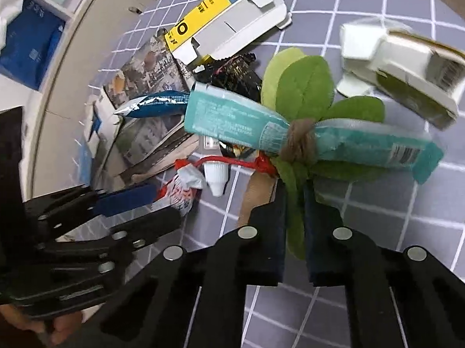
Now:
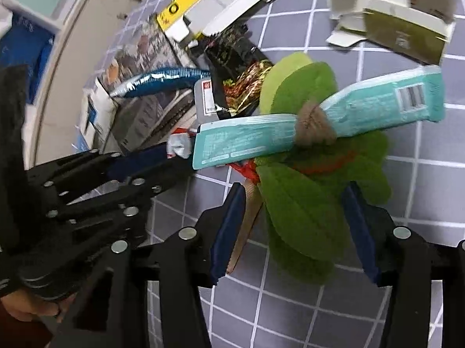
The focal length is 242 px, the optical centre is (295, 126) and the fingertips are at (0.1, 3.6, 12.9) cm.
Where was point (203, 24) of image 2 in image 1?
[211, 48]
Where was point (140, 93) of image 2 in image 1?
[144, 114]
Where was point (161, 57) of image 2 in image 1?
[167, 78]
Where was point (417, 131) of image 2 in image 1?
[413, 188]
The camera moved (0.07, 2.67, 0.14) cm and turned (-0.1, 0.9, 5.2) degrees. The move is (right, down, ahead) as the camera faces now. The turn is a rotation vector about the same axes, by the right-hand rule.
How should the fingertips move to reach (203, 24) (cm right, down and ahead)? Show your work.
Match in image 1: (211, 48)
Lens distortion: too large to triangulate
Estimated depth ≈ 17.0 cm
Right of the camera ≈ -7.4 cm
Down from the camera ≈ -8.1 cm
From the fingertips = (right, down, depth) - fingertips = (-7.4, -8.1, 17.0) - (0.1, 3.6, 12.9) = (-7.5, -11.7, 4.1) cm
Between the fingers? no
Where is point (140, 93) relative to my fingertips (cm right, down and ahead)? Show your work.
Match in image 1: (144, 114)
Lens distortion: too large to triangulate
Estimated depth ≈ 14.9 cm
Right of the camera ≈ -11.4 cm
Down from the camera ≈ -2.4 cm
From the fingertips = (right, down, depth) - fingertips = (-11.4, -2.4, 14.9) - (0.1, 3.6, 12.9) = (-11.5, -6.0, 2.0) cm
Between the fingers? no
